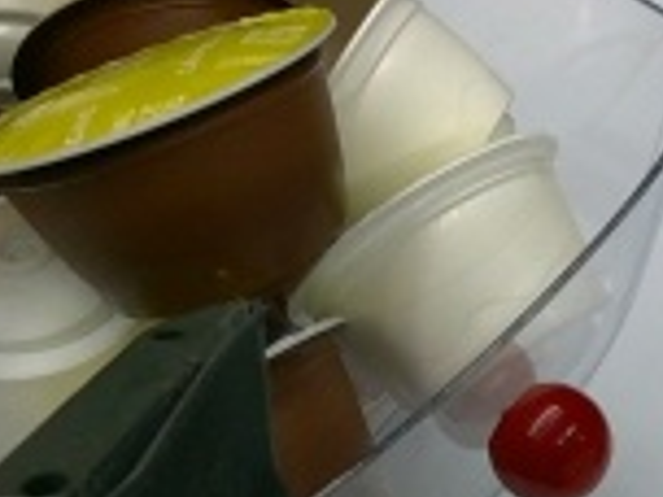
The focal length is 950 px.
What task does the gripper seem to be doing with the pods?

Picking up or placing a pod

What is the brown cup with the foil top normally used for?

Making a hot drink in a pod machine

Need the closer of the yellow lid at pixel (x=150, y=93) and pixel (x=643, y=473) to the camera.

That's the yellow lid at pixel (x=150, y=93).

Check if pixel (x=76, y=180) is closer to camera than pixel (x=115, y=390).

No.

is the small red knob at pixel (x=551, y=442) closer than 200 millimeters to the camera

Yes.

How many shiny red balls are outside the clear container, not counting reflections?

One

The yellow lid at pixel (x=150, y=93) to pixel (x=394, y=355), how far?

It's about 49 millimeters.

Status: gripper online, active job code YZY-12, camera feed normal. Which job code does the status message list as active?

YZY-12

